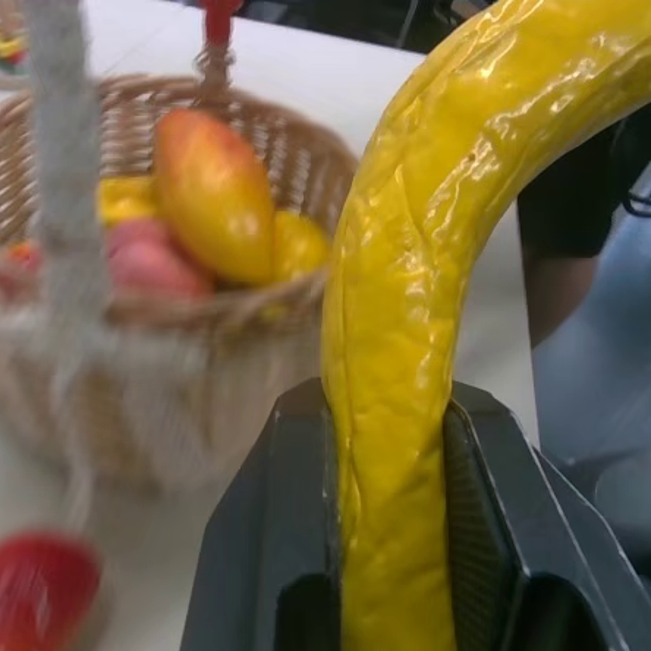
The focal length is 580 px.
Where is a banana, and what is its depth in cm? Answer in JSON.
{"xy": [537, 74], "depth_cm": 7.9}
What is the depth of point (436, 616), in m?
0.071
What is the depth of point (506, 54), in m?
0.080
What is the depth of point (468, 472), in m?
0.065
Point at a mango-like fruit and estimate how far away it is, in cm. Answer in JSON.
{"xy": [214, 186], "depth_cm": 27.6}
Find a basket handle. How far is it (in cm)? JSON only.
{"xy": [214, 59], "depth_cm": 31.9}
